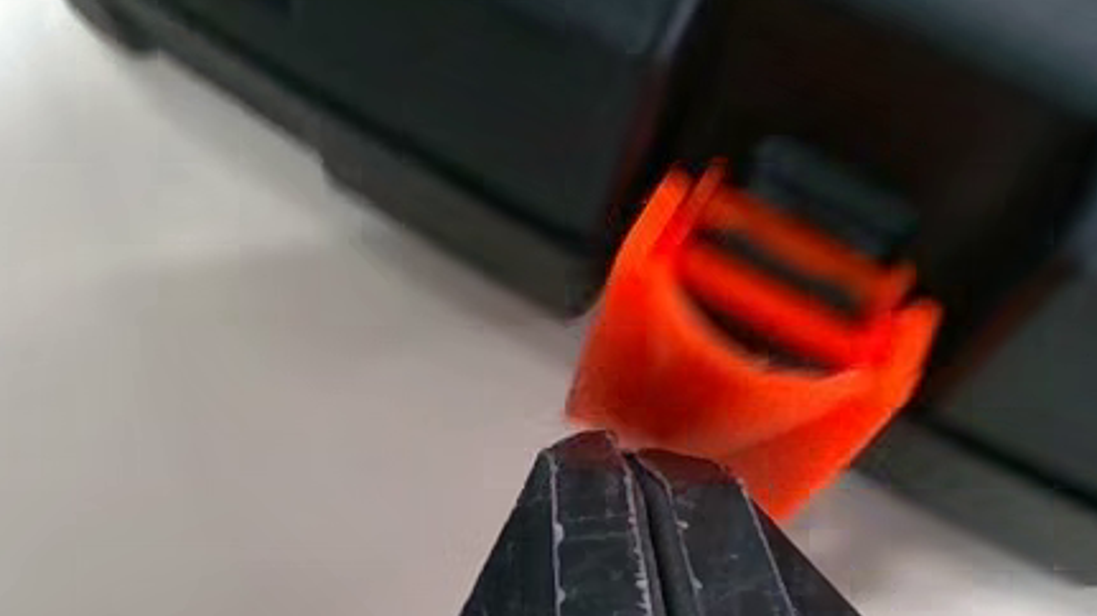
### Tell me if the small orange latch would slide into a 43 millimetres opening without touching the sides. Return JSON.
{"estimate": true}

